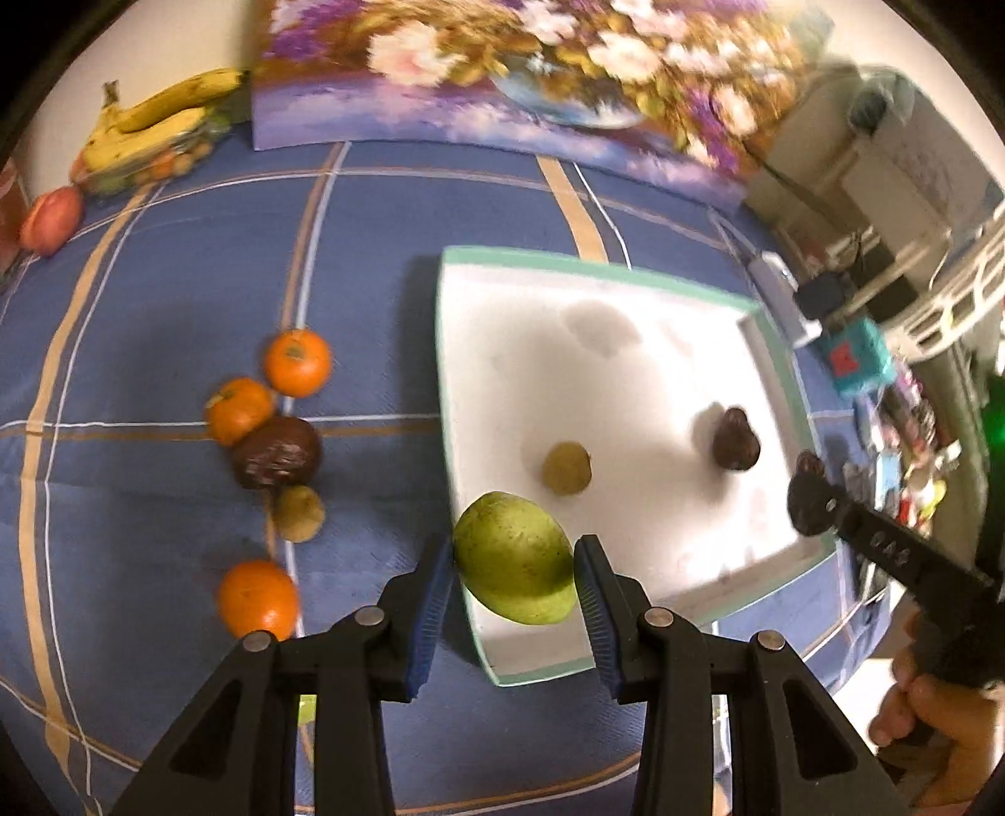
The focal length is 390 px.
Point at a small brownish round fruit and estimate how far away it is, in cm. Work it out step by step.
Pixel: (566, 471)
Opposite edges: (566, 441), (566, 495)
Size in the image = 495 - 441 = 54 px
True size ≈ 2.7 cm
Depth = focal length × true size / size in the image = 390 × 2.7 / 54 = 19.5 cm
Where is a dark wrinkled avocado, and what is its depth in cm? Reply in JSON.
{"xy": [281, 451], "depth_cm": 14.6}
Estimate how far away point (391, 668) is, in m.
0.066
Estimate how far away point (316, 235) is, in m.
0.214
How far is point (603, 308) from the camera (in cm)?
25.7
